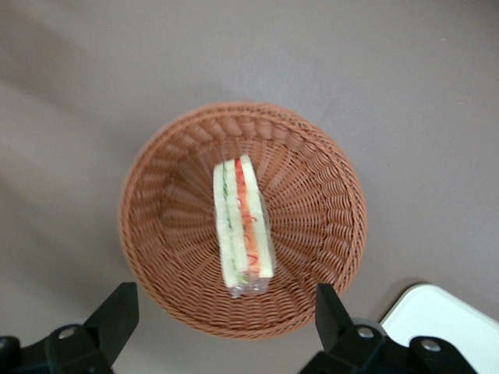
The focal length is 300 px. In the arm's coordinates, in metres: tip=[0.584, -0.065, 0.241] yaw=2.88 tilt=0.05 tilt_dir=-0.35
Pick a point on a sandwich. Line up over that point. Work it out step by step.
Sandwich: at (242, 226)
Going straight down, the gripper lands at: (246, 218)
Gap right in the picture ≈ -0.004 m
Gap up in the picture ≈ -0.007 m
Picture right, in the arm's axes = (cos(yaw), sin(yaw)) = (cos(2.88), sin(2.88)) = (-0.966, 0.259)
Picture up, in the arm's axes = (-sin(yaw), cos(yaw)) = (-0.259, -0.966)
Move = gap right × picture right + gap up × picture up = -0.004 × (-0.966, 0.259) + (-0.007) × (-0.259, -0.966) = (0.006, 0.006) m
Target = tip + move = (0.584, -0.065) + (0.006, 0.006) = (0.590, -0.059) m
Distance to move = √(0.006² + 0.006²) = 0.008 m
Lined up before moving (within 0.02 m)? 0.008 < 0.02, so yes
